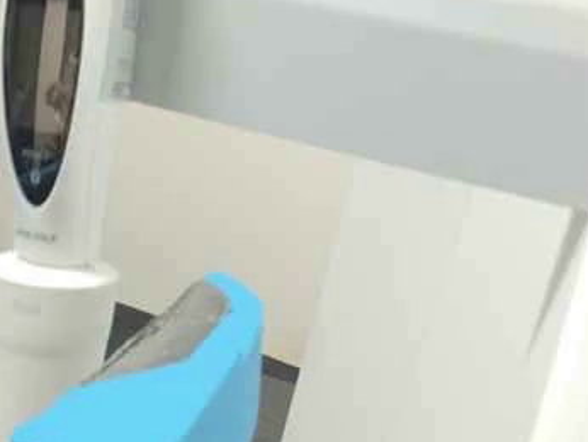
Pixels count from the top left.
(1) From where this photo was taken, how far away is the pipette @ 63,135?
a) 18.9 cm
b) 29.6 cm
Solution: a
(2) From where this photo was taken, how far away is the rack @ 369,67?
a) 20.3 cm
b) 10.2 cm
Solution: a
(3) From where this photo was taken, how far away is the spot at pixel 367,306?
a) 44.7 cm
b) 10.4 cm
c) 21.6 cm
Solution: a
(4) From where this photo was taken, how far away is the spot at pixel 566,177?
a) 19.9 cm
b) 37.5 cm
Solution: a
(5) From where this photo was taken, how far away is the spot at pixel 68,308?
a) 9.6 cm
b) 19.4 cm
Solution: b
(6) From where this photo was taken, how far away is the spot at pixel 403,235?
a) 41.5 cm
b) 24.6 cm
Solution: a
